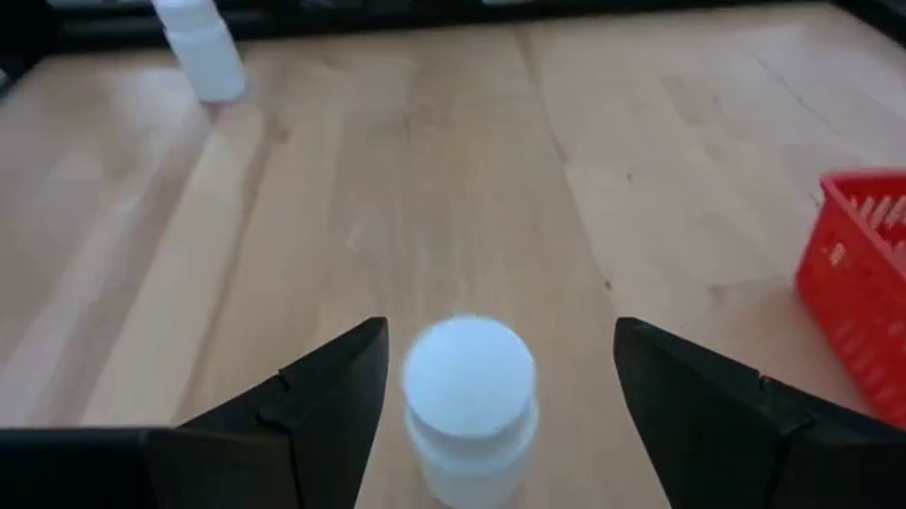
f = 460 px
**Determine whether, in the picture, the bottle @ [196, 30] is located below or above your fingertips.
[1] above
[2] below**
1

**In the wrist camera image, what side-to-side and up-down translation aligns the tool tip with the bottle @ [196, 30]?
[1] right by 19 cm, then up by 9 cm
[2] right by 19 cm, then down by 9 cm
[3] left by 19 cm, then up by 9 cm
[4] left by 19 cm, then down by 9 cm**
3

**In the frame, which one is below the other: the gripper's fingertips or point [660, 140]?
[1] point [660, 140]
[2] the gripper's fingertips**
2

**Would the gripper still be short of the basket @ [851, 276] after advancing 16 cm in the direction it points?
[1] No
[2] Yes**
1

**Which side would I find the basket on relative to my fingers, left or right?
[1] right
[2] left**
1

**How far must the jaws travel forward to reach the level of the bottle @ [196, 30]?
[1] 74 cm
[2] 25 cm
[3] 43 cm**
2

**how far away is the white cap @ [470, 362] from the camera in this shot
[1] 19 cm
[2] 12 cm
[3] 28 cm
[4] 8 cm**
2

